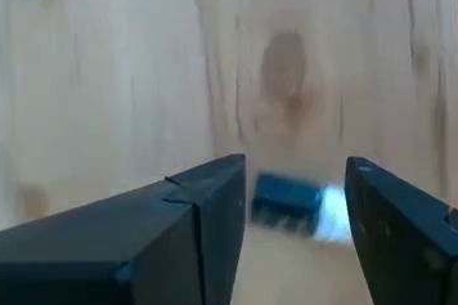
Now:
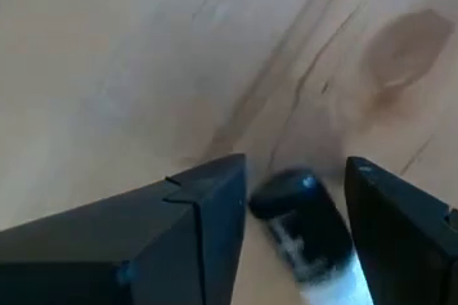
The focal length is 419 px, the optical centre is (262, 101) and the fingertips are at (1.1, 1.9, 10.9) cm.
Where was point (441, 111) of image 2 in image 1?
[335, 86]
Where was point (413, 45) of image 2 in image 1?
[286, 60]
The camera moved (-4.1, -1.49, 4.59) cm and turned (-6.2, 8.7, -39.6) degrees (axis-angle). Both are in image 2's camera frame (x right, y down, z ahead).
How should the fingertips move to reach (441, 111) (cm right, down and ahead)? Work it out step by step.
Match in image 1: (335, 86)
Lens distortion: small
Without the rotation = (335, 86) rotated by (6.2, -8.7, 39.6) degrees = (284, 73)
Shift in x = 284 - 441 = -157 px
Pixels from centre = 284 - 262 = 22 px
Depth = (focal length * move right - pixels from centre * move ahead) / shift = (419 * (-4.1) - 22 * 4.59) / (-157) = (-1717.9 - 100.98) / (-157) = -1818.88 / (-157) = 11.6 cm
Right of the camera = (x - centre x) * depth / focal length = (441 - 262) * 11.6 / 419 = 5.0 cm
Down from the camera = (y - centre y) * depth / focal length = (111 - 101) * 11.6 / 419 = 0.3 cm
Offset = (right, down, depth) - fingertips = (5.0, 0.3, 11.6) - (1.1, 1.9, 10.9) = (3.9, -1.6, 0.7) cm
Between the fingers? maybe
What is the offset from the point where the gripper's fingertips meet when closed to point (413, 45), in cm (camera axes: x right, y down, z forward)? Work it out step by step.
Match in image 1: (286, 60)
Lens distortion: small
Without the rotation = (286, 60) rotated by (6.2, -8.7, 39.6) degrees = (263, 21)
Shift in x = 263 - 413 = -150 px
Pixels from centre = 263 - 262 = 1 px
Depth = (focal length * move right - pixels from centre * move ahead) / shift = (419 * (-4.1) - 1 * 4.59) / (-150) = (-1717.9 - 4.59) / (-150) = -1722.49 / (-150) = 11.5 cm
Right of the camera = (x - centre x) * depth / focal length = (413 - 262) * 11.5 / 419 = 4.1 cm
Down from the camera = (y - centre y) * depth / focal length = (45 - 101) * 11.5 / 419 = -1.5 cm
Offset = (right, down, depth) - fingertips = (4.1, -1.5, 11.5) - (1.1, 1.9, 10.9) = (3.0, -3.4, 0.6) cm
Between the fingers? no
